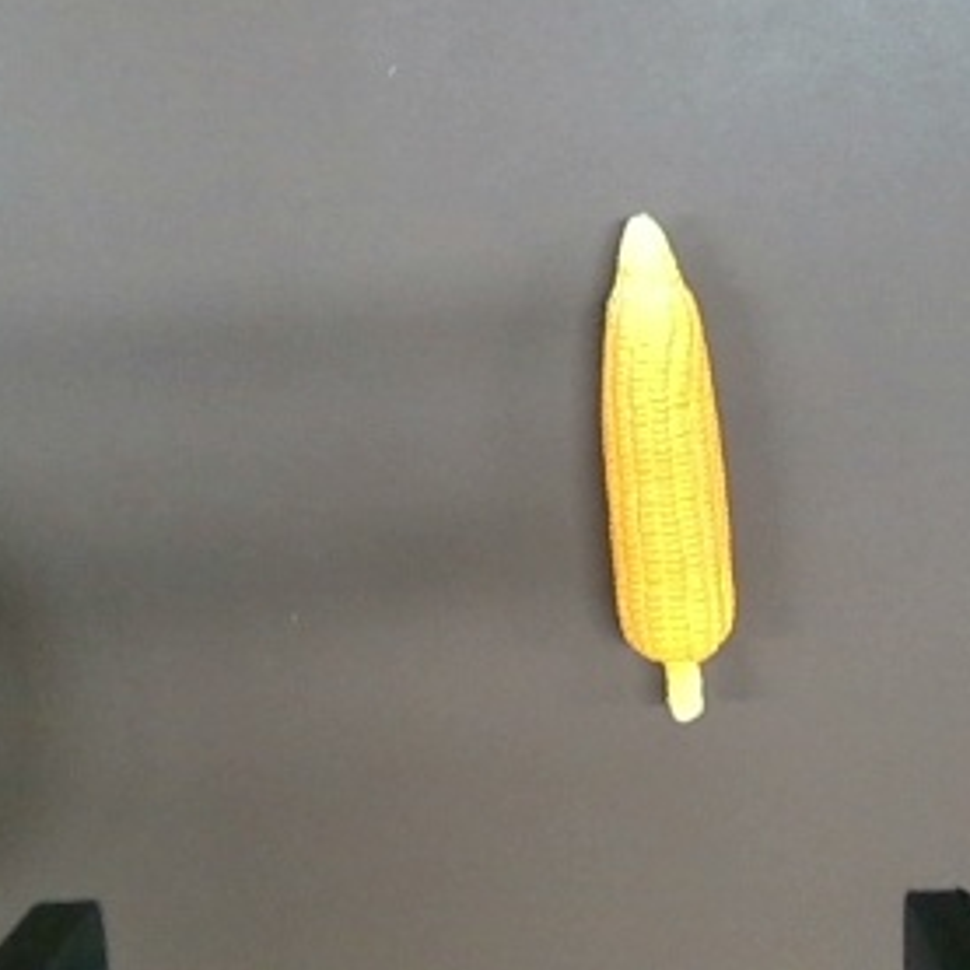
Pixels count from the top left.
Input: Estimate the corn's real width, not how big it looks in the image. (in m) Digits only.
Output: 0.046
Input: what length is the corn
(in m) Digits only.
Output: 0.215
Input: How much distance separates the camera from the corn? (in m) Digits only.
Output: 0.543
